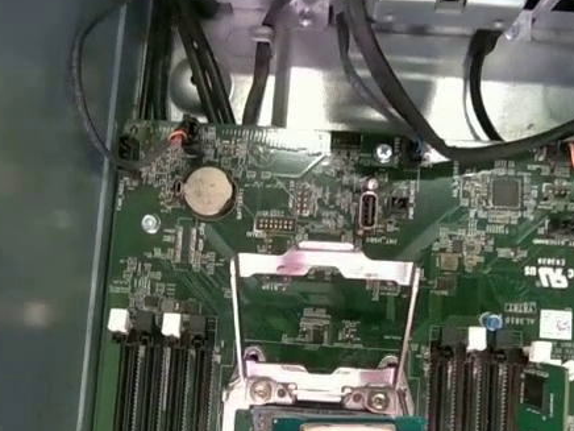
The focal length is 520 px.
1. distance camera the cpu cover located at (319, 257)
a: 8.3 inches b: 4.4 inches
a
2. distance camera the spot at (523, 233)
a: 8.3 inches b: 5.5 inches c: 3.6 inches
a
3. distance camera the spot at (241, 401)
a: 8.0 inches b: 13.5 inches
a
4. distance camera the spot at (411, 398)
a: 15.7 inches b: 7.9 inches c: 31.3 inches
b
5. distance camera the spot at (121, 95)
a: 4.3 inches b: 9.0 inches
b
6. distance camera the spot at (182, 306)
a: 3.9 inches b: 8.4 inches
b
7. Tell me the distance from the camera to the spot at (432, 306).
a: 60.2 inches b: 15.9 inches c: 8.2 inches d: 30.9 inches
c
